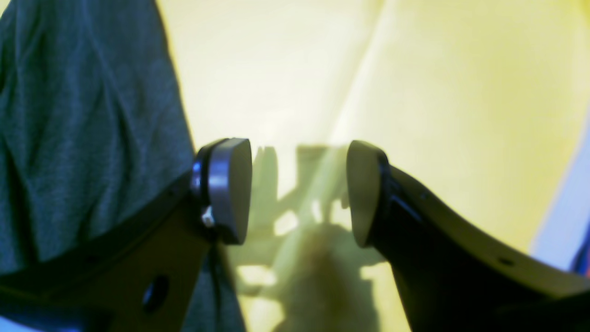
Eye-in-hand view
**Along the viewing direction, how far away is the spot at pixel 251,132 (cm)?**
I'd estimate 16.6 centimeters.

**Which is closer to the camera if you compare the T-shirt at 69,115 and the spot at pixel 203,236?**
Closer: the spot at pixel 203,236

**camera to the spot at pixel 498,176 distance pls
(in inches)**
It's 7.8 inches away.

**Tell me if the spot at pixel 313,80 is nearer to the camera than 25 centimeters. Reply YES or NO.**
YES

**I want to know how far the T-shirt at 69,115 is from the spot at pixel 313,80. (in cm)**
15.3 centimeters

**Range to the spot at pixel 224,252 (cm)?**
Its depth is about 17.4 centimeters.

